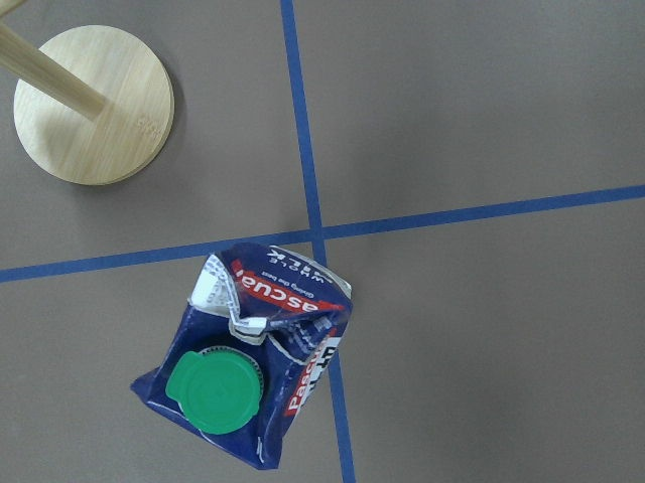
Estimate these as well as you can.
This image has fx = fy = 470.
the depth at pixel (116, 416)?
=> 37.4 cm
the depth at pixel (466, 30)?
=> 37.5 cm
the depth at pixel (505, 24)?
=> 37.5 cm
